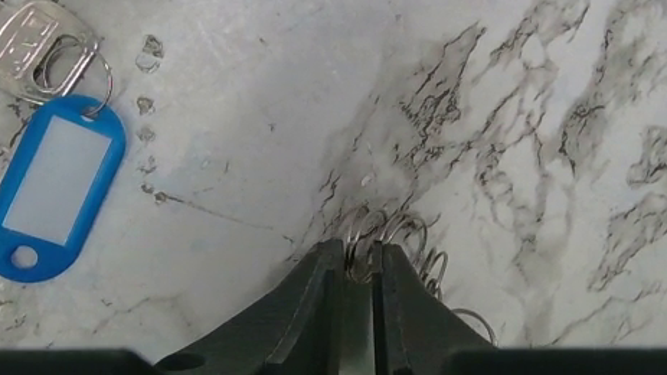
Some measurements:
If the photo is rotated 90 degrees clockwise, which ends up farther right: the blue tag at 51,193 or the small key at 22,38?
The small key
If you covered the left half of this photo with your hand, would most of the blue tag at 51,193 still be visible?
No
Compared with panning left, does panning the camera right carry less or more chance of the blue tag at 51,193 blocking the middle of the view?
Less
